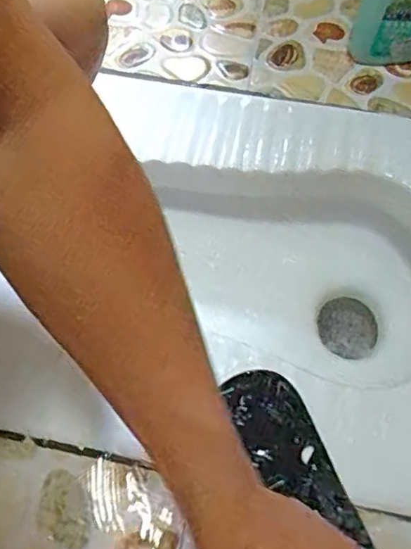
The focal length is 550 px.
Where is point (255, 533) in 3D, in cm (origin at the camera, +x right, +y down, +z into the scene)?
(2.5, 12.0, 29.3)

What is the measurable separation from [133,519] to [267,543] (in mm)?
199

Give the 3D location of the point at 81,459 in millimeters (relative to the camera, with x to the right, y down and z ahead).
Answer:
(-98, 142, 482)

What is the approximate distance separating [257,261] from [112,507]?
0.315 m

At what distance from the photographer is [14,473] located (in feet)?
1.578

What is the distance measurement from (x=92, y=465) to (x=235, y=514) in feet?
0.718

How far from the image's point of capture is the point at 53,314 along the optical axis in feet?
0.922

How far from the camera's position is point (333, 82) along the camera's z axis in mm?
665

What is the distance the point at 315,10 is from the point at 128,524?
0.653m

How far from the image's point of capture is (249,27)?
70.9 cm

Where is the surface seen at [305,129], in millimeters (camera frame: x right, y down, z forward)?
(120, -175, 639)

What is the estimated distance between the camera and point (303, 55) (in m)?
0.688

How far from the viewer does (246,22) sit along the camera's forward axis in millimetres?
714

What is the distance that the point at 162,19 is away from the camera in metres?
0.725

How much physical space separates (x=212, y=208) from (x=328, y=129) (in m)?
0.168

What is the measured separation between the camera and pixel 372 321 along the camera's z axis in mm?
705

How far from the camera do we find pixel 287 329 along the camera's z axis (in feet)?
2.237

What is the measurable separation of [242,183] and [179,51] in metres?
0.218
